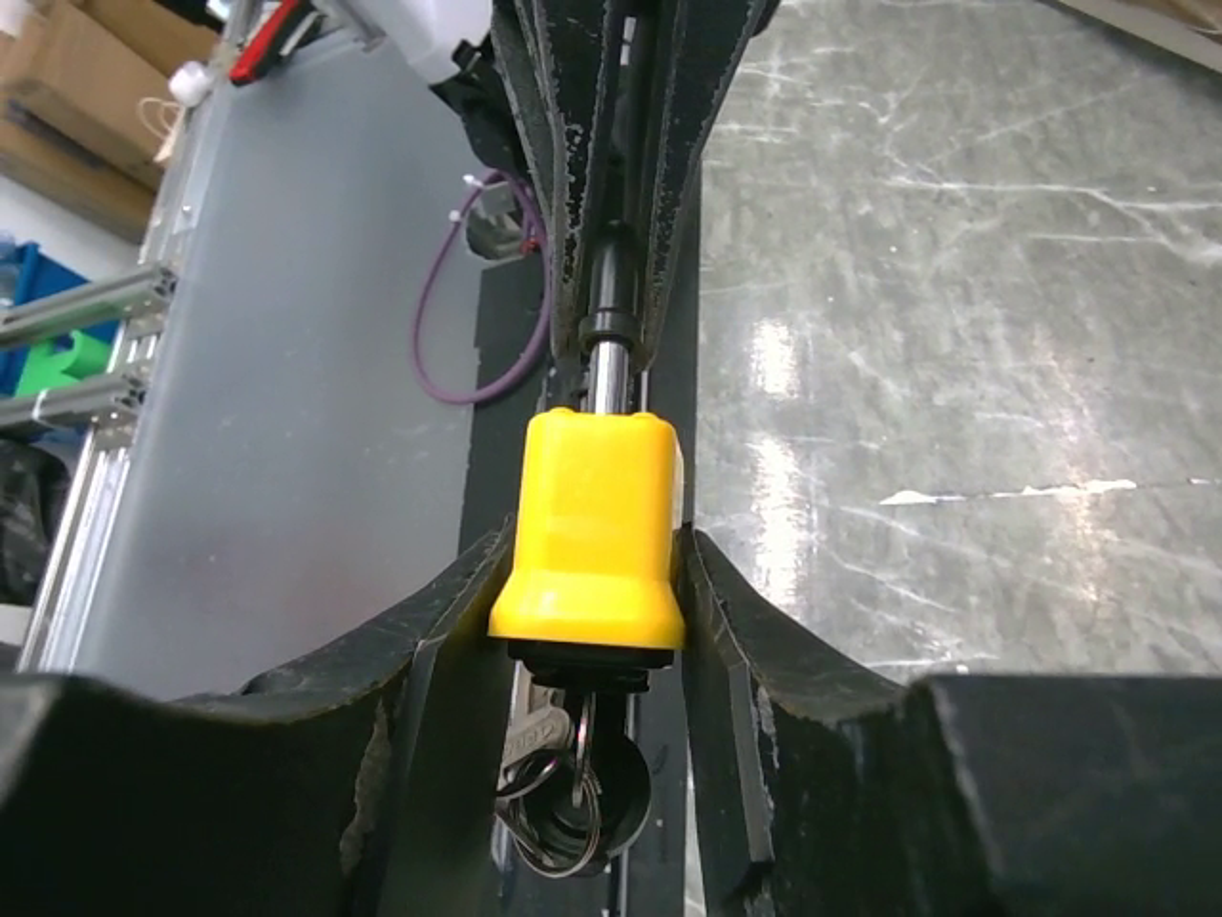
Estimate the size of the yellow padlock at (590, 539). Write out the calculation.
True size ≈ 3.5 cm
Edges: (585, 644), (596, 415)
Size in the image = √((596 - 585)² + (644 - 415)²) = 229 px
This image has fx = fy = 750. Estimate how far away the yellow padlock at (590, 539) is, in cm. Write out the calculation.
Distance = focal length × true size / size in the image = 750 × 3.5 / 229 = 11.5 cm
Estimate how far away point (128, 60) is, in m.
1.98
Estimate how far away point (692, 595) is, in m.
0.11
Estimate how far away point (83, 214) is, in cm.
210.4
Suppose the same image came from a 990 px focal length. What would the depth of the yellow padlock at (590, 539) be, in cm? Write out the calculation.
Distance = focal length × true size / size in the image = 990 × 3.5 / 229 = 15.1 cm
